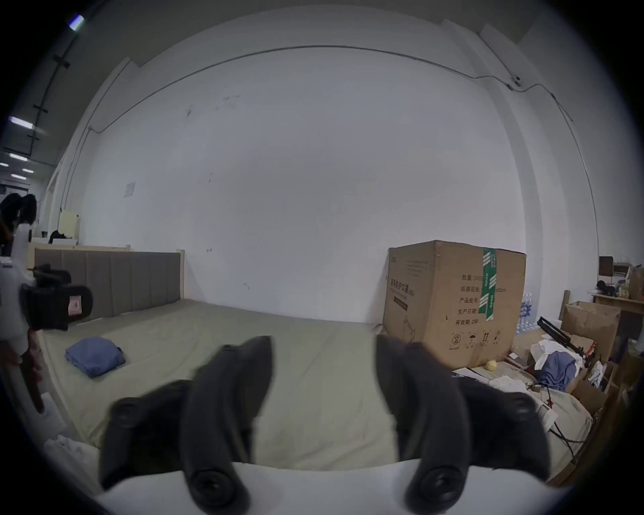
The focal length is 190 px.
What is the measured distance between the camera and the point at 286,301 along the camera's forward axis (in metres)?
1.21

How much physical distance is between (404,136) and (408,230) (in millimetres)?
722

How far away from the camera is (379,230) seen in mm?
1175

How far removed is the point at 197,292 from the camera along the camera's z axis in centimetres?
125.6

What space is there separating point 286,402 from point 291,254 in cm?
90.4

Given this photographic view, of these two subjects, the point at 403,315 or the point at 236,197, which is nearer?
the point at 403,315

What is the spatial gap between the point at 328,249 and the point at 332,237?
3.19 inches

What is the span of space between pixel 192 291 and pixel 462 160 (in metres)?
2.37

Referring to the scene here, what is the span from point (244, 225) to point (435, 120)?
1741mm

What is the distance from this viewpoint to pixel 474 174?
3.650 feet

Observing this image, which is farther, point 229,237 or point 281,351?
point 229,237

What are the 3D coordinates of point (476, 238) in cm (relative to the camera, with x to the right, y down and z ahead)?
(115.0, -14.2, 111.6)

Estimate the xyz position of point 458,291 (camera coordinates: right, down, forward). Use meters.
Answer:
(0.481, 0.117, 0.554)

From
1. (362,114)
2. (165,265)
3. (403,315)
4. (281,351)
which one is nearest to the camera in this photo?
(281,351)

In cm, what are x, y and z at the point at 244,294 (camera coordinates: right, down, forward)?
(-53.0, 25.5, 123.1)

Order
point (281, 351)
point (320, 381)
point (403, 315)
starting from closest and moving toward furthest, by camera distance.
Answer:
point (320, 381)
point (281, 351)
point (403, 315)

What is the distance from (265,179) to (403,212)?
96.6cm

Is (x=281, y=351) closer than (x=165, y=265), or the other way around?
(x=281, y=351)

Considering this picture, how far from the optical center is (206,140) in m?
1.26

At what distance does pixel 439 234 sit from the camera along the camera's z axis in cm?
114.2

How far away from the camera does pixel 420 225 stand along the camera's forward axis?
1.15 m

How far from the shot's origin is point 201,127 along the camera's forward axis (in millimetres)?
1273

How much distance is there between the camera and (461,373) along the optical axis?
19.70 inches
